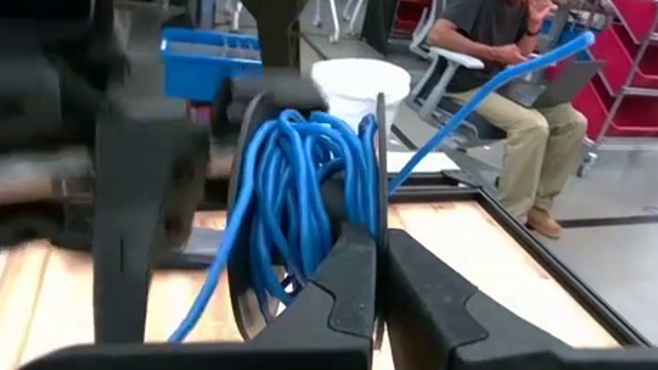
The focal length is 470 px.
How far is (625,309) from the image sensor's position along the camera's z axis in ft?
6.342

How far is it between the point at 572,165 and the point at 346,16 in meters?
3.360

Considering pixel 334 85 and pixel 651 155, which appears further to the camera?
pixel 651 155

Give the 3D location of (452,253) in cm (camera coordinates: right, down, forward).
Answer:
(18.6, 10.2, 69.9)

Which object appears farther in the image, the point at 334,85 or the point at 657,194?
the point at 657,194

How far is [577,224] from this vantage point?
246.5 centimetres

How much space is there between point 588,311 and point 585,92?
282.2 centimetres

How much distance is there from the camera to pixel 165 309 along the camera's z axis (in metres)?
0.515

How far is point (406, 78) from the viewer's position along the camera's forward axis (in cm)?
197.2

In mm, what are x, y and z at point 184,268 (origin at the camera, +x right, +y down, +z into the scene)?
(-177, 102, 572)

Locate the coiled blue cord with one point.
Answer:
[298, 198]

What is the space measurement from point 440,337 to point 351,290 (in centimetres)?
1.6

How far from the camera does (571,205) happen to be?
2623mm

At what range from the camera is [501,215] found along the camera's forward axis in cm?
79.6

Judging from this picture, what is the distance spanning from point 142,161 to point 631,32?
129.58 inches

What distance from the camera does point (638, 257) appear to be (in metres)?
2.291

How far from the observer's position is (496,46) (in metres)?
2.054

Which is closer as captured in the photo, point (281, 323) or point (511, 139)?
point (281, 323)
